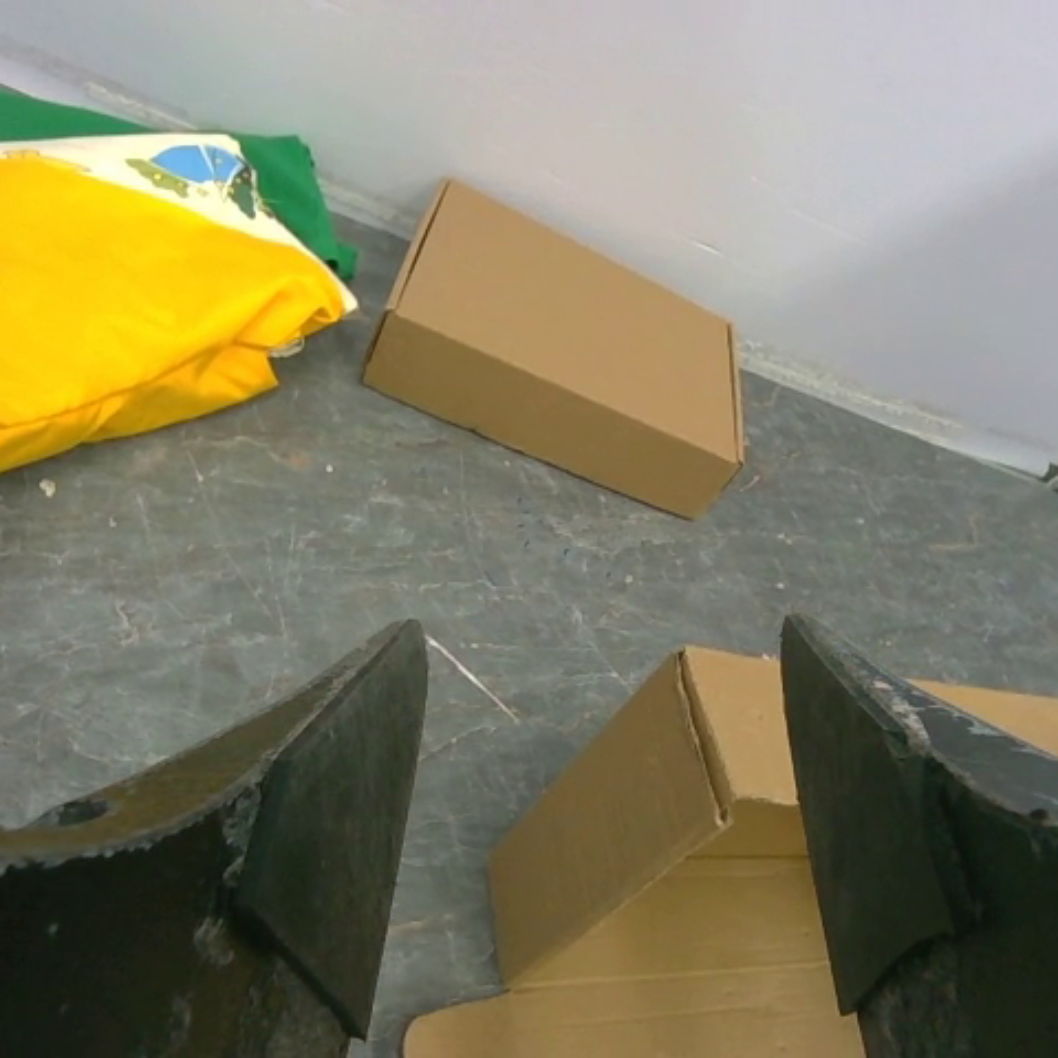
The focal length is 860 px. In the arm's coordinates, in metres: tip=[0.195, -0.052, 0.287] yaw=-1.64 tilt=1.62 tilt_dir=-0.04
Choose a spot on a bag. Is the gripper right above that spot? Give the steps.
Bag: pixel (65, 287)
Spot straight below the gripper: (260, 1015)
Error right in the picture: about -0.182 m
Error up in the picture: about 0.290 m
Picture right, in the arm's axes = (cos(yaw), sin(yaw)) = (cos(-1.64), sin(-1.64)) = (-0.069, -0.998)
Picture up, in the arm's axes = (-sin(yaw), cos(yaw)) = (0.998, -0.069)
Move = error right * picture right + error up * picture up = -0.182 * (-0.069, -0.998) + 0.290 * (0.998, -0.069) = (0.302, 0.162) m
Target = tip + move = (0.195, -0.052) + (0.302, 0.162) = (0.497, 0.110) m
Distance to move = sqrt(0.302^2 + 0.162^2) = 0.343 m
Lined up (within 0.02 m)? 0.343 >= 0.02, so no
